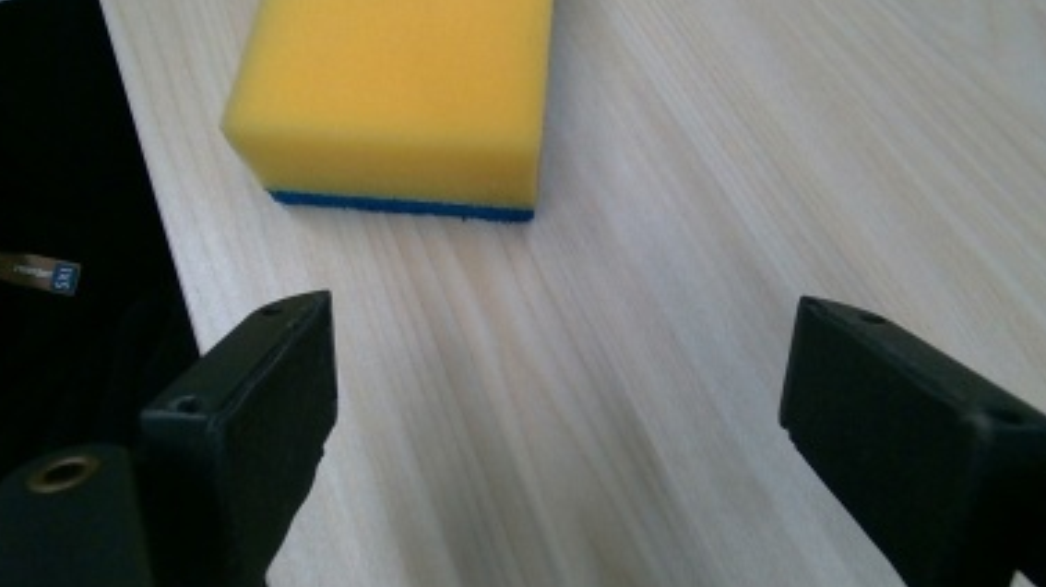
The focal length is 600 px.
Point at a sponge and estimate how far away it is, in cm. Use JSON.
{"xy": [397, 73], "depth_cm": 13.3}
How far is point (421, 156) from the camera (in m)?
0.132
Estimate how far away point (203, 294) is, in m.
0.152
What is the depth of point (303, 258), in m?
0.155
